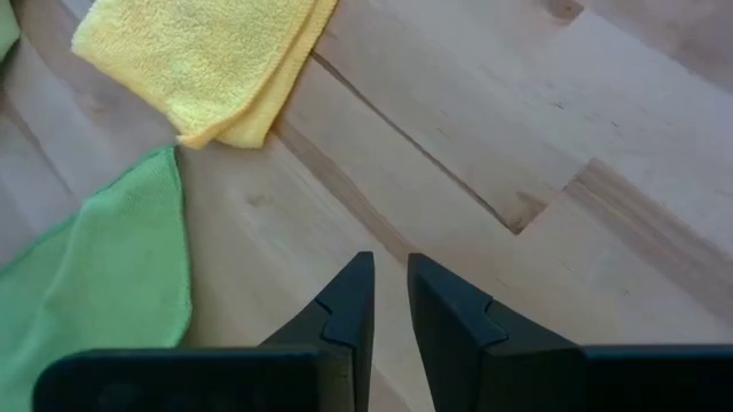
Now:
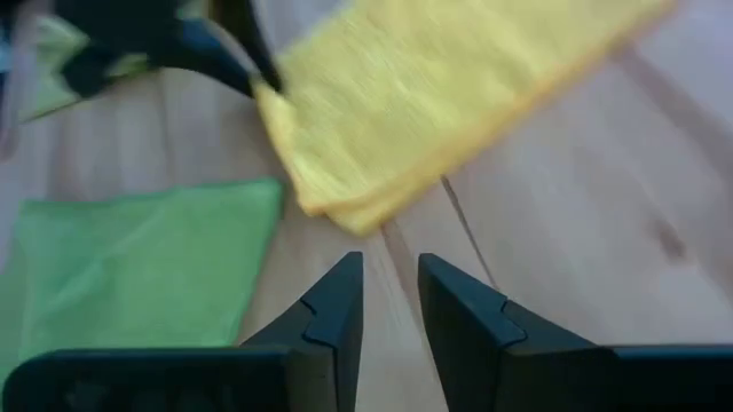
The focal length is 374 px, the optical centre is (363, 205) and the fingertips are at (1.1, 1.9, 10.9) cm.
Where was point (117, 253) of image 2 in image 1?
[54, 293]
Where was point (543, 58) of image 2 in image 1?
out of view
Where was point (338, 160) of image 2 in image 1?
[206, 82]
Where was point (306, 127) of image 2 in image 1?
[166, 66]
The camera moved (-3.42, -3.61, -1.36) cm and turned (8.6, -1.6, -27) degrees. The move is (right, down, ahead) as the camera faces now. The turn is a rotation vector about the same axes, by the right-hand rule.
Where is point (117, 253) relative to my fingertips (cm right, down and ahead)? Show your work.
Same point in image 1: (54, 293)
Lens distortion: small
Corrected for the turn = (54, 293) rotated by (-8.6, 1.6, 27) degrees = (47, 200)
Shift in x = 47 - 117 = -70 px
Pixels from centre = 47 - 363 = -316 px
Depth = (focal length * move right - pixels from centre * move ahead) / shift = (374 * (-3.42) - (-316) * (-1.36)) / (-70) = (-1279.08 - 429.76) / (-70) = -1708.84 / (-70) = 24.4 cm
Right of the camera: about -16.3 cm
Down from the camera: about 3.2 cm
From the fingertips = (right, down, depth) - fingertips = (-16.3, 3.2, 24.4) - (1.1, 1.9, 10.9) = (-17.4, 1.3, 13.5) cm
If I closed now, would that point be between the fingertips? no
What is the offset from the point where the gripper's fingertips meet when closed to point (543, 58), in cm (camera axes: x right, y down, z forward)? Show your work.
Same point in image 1: out of view, so can't triangulate
Depth: about 22.6 cm
Right of the camera: about 11.0 cm
Down from the camera: about -9.0 cm
From the fingertips = (right, down, depth) - fingertips = (11.0, -9.0, 22.6) - (1.1, 1.9, 10.9) = (9.9, -10.9, 11.7) cm
If I closed now, would that point be between the fingertips? no
